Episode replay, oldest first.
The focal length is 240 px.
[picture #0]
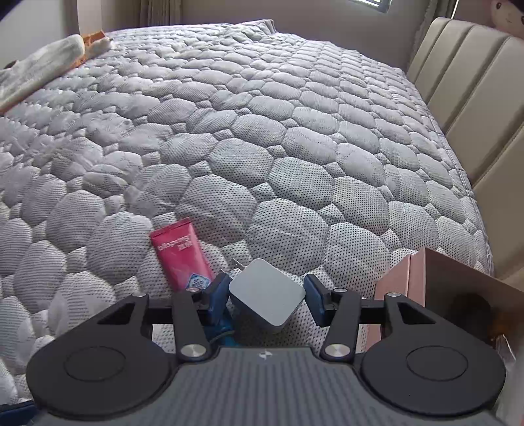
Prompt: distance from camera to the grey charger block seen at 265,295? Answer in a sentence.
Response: The camera is 4.8 inches from the grey charger block seen at 265,295.

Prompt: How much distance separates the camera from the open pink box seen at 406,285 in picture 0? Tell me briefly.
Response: Close to 5.6 inches.

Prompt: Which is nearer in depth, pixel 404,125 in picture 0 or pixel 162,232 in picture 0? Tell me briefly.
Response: Pixel 162,232 in picture 0, I think.

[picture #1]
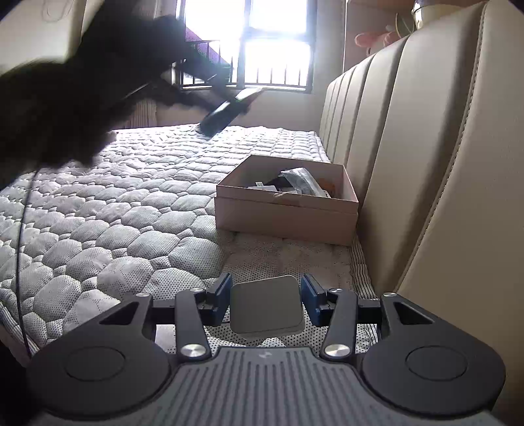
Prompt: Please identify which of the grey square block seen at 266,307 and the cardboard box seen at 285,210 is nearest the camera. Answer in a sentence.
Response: I'd say the grey square block.

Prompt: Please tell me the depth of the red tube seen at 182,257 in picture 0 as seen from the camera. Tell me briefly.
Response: About 7.0 inches.

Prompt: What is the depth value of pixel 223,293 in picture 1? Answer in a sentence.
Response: The camera is 4.5 inches from pixel 223,293 in picture 1.

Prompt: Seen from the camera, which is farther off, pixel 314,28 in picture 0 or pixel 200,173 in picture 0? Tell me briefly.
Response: Looks like pixel 314,28 in picture 0.

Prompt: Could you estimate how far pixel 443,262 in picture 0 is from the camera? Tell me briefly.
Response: Somewhere near 5.5 inches.

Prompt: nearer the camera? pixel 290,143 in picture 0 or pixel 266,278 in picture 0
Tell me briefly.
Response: Going with pixel 266,278 in picture 0.

